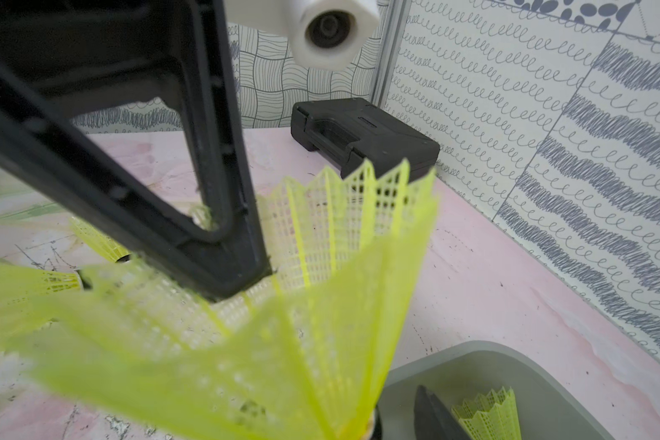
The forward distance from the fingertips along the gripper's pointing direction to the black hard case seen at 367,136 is 0.444 metres.
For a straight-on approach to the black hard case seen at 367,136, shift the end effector 0.044 metres to the right and 0.031 metres up.
